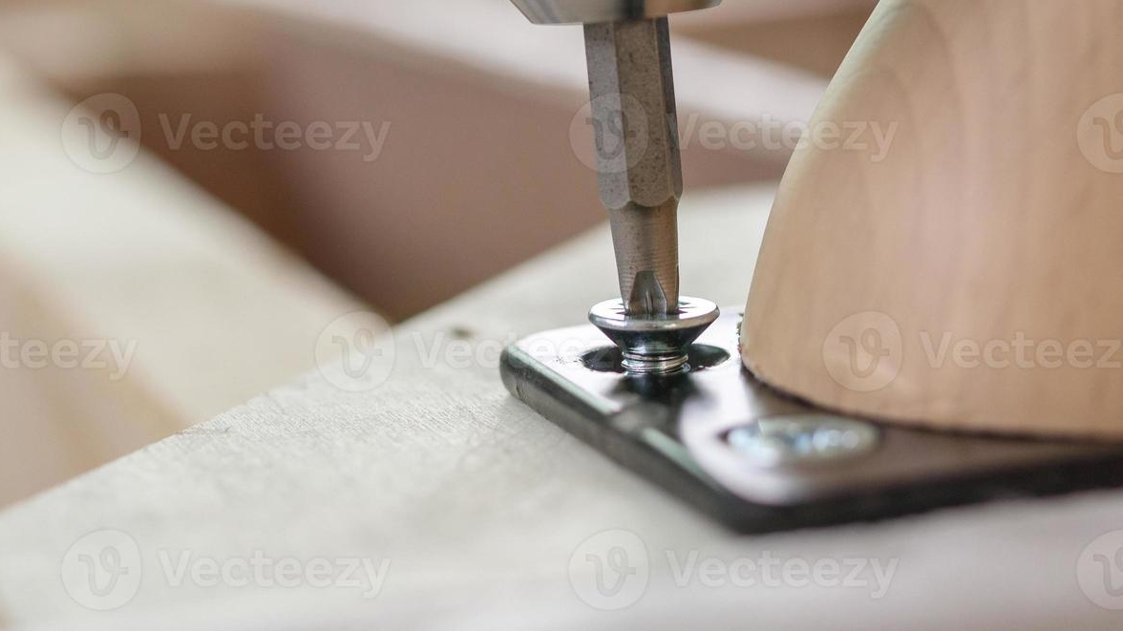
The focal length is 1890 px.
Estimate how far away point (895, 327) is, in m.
0.14
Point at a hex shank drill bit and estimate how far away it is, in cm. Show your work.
Position in the image: (638, 157)
Edges: (626, 23), (651, 314)
Size in the image = sqrt((651 - 626)^2 + (314 - 23)^2) = 292 px
Physical size ≈ 2.3 cm
Distance from the camera = focal length * physical size / size in the image = 1890 * 2.3 / 292 = 14.9 cm
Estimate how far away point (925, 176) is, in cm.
14.2
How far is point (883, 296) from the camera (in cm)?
14.3
